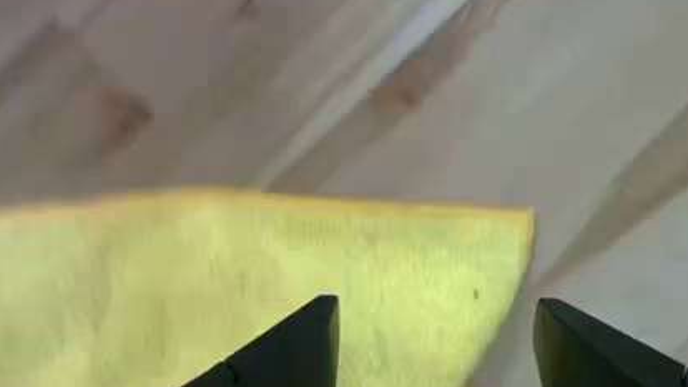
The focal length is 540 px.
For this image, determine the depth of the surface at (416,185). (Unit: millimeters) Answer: 210 mm
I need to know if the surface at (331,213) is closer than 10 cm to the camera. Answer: no
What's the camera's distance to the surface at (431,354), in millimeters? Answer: 195 mm
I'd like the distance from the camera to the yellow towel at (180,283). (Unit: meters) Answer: 0.186 m
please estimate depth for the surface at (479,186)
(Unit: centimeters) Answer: 21.2 cm
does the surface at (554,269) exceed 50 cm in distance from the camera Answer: no
